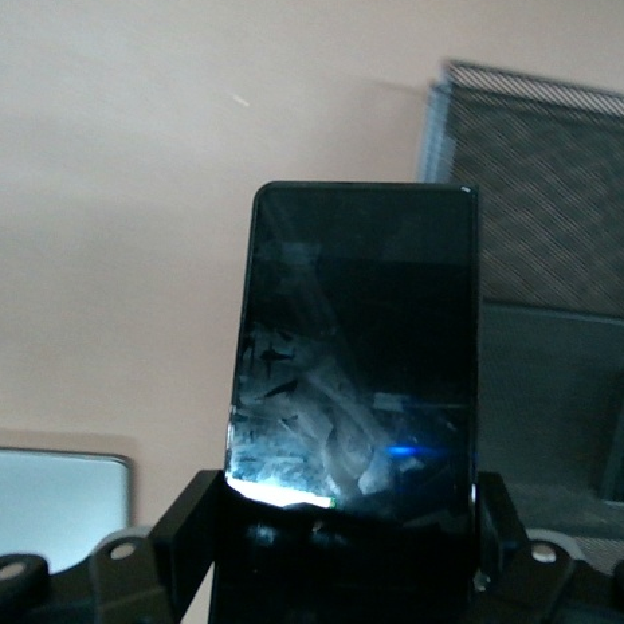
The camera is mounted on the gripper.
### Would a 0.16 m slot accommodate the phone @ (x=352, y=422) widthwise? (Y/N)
Y

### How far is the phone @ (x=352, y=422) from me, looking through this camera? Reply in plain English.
Looking through the camera, the phone @ (x=352, y=422) is about 14.6 cm away.

